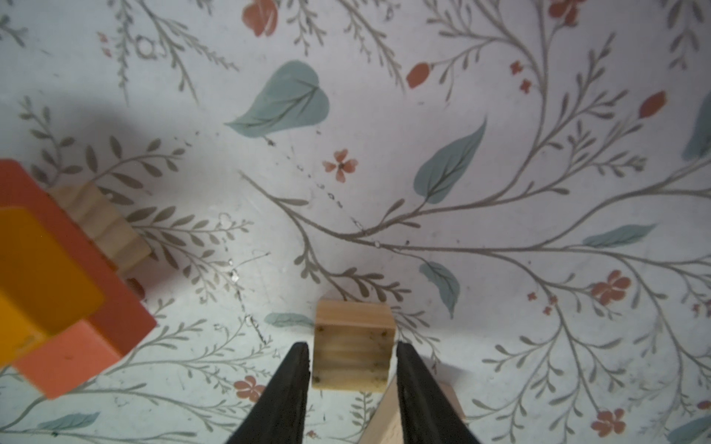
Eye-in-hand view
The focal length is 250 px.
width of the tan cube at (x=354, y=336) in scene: 3.0 centimetres
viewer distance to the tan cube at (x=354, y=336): 9.1 centimetres
